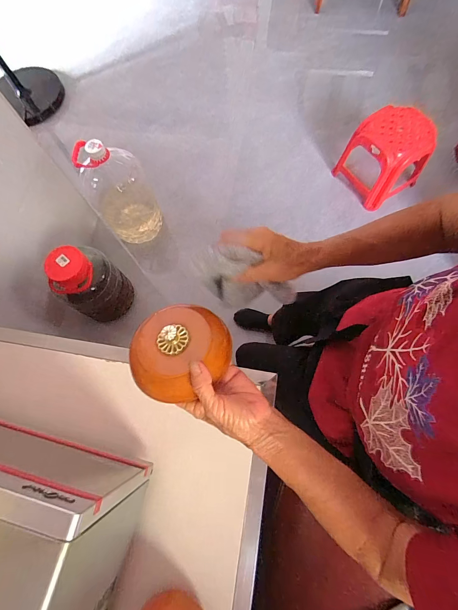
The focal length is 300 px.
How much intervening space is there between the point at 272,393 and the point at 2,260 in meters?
1.085

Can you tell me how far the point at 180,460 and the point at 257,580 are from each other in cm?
25.0

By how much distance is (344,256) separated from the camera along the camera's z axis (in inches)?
14.85

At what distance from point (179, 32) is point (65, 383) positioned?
238.2 centimetres

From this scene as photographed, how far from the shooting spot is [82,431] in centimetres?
58.8

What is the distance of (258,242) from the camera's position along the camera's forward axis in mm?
348

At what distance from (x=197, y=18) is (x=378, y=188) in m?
1.719

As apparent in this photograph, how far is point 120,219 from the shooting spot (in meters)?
1.246

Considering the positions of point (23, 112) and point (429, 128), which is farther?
point (23, 112)

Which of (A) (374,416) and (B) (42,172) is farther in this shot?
(B) (42,172)

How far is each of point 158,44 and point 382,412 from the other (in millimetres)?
2064

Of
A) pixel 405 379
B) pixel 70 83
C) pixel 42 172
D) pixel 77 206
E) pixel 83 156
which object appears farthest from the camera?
pixel 70 83

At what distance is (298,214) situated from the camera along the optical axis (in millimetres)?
1428

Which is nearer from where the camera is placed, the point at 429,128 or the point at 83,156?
the point at 83,156

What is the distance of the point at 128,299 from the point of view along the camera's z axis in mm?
1259

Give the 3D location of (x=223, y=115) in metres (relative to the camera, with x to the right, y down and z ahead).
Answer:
(-0.027, -0.995, 1.559)

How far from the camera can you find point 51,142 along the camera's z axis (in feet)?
5.733

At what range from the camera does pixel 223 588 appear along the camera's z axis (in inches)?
20.88

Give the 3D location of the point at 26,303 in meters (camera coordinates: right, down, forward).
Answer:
(-0.773, -0.007, 1.136)

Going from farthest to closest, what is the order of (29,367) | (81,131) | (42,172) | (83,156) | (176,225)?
1. (81,131)
2. (176,225)
3. (42,172)
4. (83,156)
5. (29,367)

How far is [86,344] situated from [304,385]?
1.562ft

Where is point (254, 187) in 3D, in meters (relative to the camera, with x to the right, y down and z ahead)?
(0.125, -0.572, 1.441)

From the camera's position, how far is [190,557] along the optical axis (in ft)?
1.760
